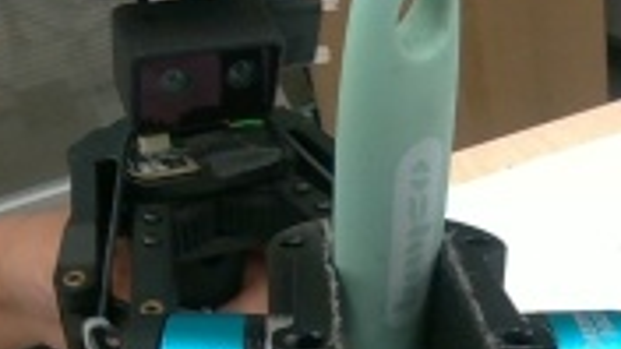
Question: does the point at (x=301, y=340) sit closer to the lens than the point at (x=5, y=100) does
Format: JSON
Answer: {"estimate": true}

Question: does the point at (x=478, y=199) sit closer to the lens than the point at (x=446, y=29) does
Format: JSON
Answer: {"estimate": false}

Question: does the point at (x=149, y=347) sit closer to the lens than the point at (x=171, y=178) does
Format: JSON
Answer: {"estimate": true}

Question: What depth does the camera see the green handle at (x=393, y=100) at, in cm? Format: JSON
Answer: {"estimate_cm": 8.5}

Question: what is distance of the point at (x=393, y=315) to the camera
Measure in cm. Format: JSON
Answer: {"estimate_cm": 9.2}

